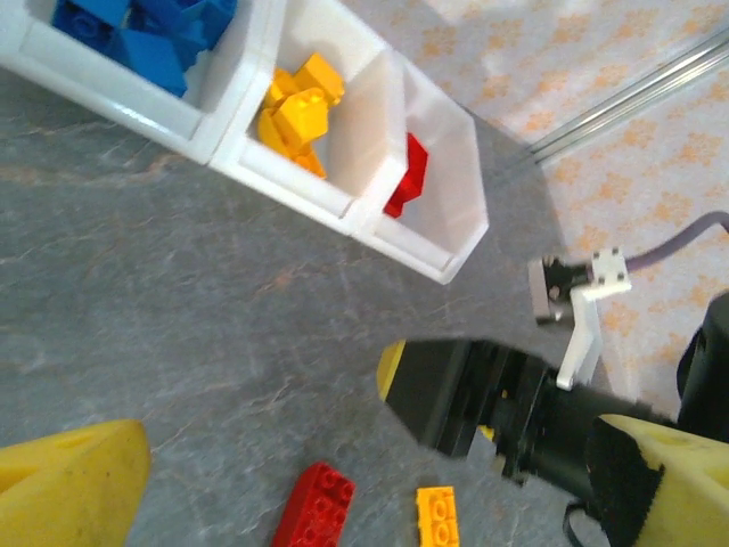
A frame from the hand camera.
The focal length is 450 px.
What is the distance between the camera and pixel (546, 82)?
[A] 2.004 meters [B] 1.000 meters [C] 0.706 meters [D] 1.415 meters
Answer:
C
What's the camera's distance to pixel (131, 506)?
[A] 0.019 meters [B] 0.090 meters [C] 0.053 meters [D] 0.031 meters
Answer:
B
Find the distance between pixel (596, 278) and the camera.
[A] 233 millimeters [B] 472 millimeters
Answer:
A
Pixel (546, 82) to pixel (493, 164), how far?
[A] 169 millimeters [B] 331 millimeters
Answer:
A
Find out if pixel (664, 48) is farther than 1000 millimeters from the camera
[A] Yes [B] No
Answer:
B
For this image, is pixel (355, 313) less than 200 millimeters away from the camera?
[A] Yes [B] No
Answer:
B
